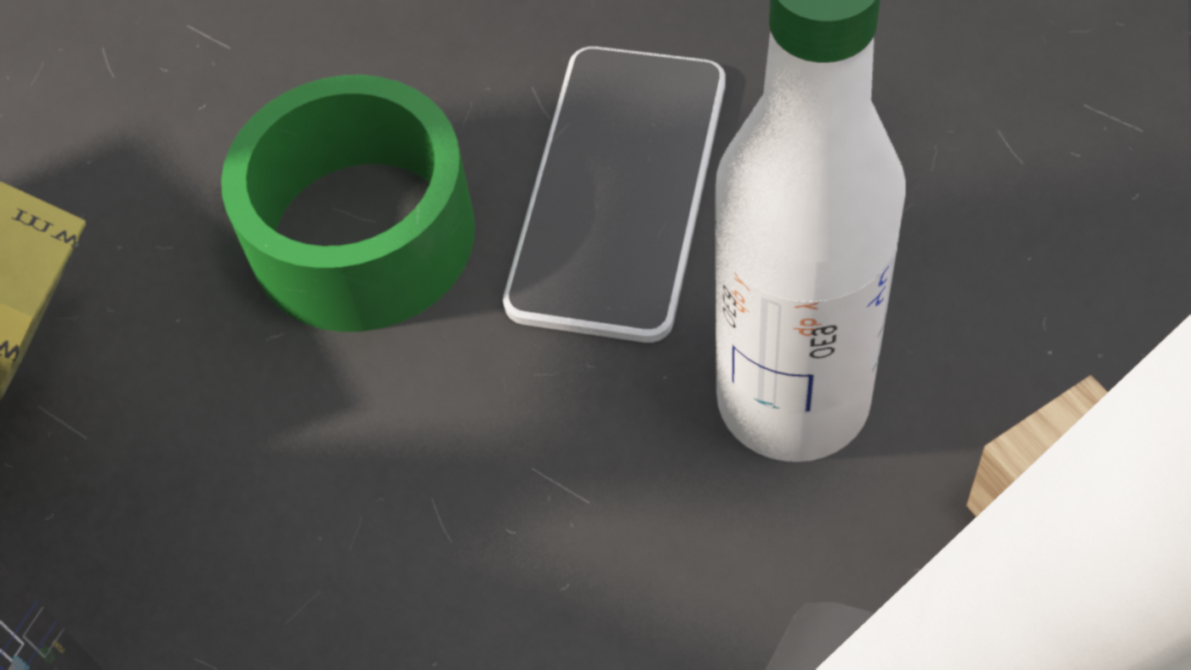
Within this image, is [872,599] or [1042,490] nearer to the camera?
[1042,490]

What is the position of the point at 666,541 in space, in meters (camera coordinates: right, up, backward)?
(0.027, -0.077, -0.608)

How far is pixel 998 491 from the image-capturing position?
0.576m

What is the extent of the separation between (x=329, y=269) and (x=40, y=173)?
0.580 feet

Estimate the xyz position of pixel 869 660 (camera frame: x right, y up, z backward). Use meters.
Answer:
(0.061, -0.073, -0.363)

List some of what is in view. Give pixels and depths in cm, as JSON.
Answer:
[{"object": "bottle", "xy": [806, 238], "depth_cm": 49.8}]

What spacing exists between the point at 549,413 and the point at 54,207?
0.676 ft

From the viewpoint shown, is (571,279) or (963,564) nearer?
(963,564)

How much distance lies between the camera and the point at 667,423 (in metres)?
0.634

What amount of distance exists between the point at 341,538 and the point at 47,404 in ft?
0.459

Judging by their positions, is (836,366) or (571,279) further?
(571,279)

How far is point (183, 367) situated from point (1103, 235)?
0.379 m

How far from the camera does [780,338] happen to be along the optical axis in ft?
1.791

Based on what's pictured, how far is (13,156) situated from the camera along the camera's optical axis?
725 millimetres

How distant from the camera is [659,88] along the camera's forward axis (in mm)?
710

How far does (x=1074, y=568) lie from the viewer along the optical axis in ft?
0.854

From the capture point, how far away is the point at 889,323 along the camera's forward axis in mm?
650

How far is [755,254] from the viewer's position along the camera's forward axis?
51.1 centimetres
